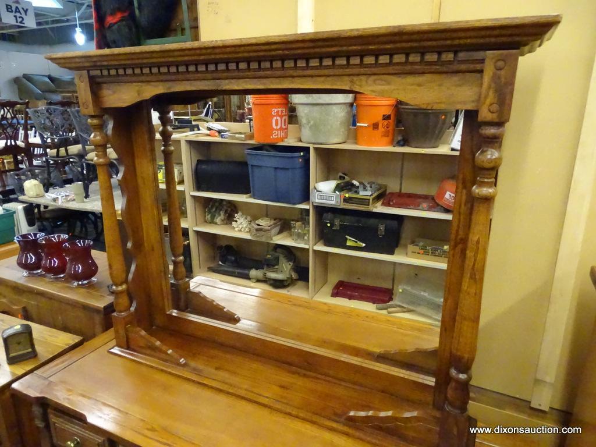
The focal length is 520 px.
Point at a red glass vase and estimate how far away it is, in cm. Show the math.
Pixel: (80, 263)
Opposite edges: (77, 240), (82, 287)
Apparent size = √((82 - 77)² + (287 - 240)²) = 47 px
True size ≈ 15.5 cm
Distance from the camera = focal length × true size / apparent size = 520 × 15.5 / 47 = 171.5 cm
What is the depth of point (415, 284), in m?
2.213
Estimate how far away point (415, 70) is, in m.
1.013
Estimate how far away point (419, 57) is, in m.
1.003
